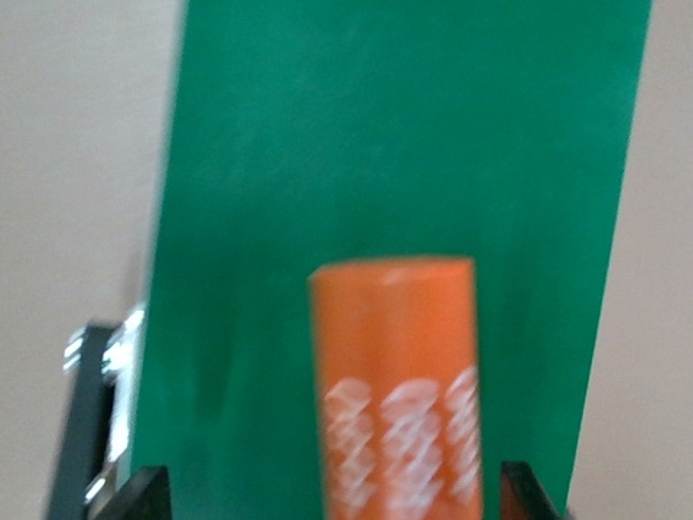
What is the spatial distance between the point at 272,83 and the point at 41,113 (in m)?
0.117

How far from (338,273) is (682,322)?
215 mm

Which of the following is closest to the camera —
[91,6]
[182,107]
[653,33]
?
[182,107]

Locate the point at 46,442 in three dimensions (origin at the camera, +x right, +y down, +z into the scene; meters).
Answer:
(-0.126, 0.077, 0.239)

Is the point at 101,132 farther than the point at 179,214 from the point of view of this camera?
Yes

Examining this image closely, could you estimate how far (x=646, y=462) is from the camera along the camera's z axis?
273 mm

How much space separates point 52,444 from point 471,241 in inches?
7.62

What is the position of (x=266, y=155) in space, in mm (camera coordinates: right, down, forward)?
(-24, -32, 172)

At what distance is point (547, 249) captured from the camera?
7.10 inches

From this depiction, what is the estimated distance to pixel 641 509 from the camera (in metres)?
0.274

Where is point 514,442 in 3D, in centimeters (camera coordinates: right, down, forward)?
(5.7, 6.2, 18.5)

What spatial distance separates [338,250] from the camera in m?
0.176

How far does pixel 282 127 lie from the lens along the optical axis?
0.564 feet

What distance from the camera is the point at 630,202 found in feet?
0.866

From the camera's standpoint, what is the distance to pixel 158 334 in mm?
173

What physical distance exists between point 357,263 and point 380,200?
0.070 ft

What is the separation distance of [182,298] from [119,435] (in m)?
0.047

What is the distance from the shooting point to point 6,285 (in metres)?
0.233

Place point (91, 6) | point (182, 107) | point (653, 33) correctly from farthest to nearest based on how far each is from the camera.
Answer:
point (653, 33), point (91, 6), point (182, 107)

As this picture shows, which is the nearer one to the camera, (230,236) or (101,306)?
(230,236)

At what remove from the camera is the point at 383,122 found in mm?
174

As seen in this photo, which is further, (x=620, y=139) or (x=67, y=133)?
(x=67, y=133)

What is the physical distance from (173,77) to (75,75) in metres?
0.089
